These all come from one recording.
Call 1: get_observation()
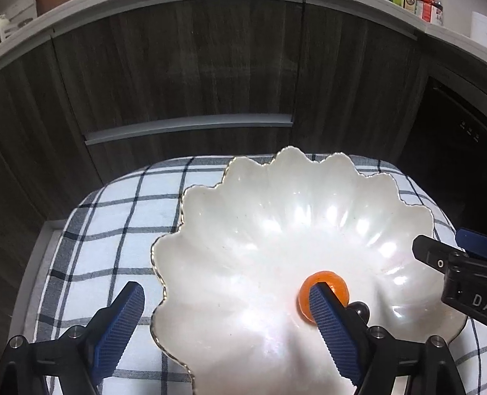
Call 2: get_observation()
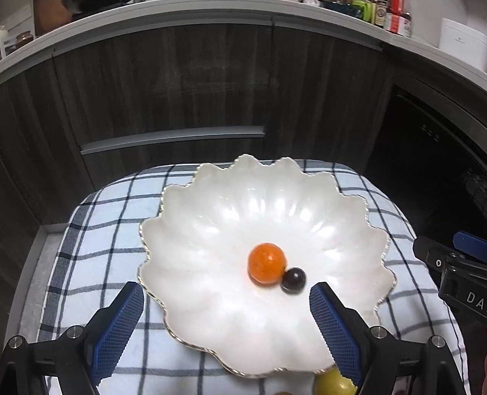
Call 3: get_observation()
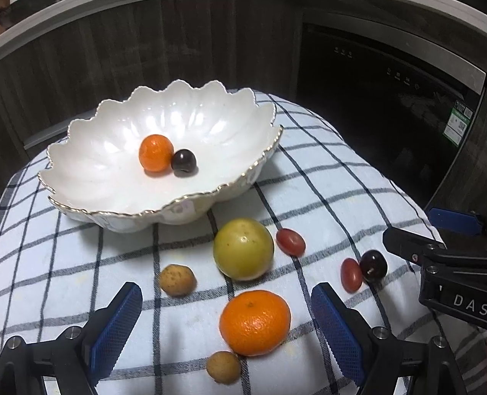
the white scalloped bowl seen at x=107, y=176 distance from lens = 27 cm
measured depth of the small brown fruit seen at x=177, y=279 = 16 cm
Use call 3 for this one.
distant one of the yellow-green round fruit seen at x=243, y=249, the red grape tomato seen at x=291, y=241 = the red grape tomato
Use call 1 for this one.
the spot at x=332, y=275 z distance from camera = 17 cm
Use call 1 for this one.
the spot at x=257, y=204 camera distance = 25 cm
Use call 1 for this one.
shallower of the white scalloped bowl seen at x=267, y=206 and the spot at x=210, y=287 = the spot at x=210, y=287
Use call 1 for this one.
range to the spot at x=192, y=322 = 15 cm
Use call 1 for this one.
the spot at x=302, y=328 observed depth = 18 cm
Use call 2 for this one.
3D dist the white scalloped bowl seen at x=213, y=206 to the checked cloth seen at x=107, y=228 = 17 cm
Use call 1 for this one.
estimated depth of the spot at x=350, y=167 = 25 cm
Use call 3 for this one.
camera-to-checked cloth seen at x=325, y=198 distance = 25 cm
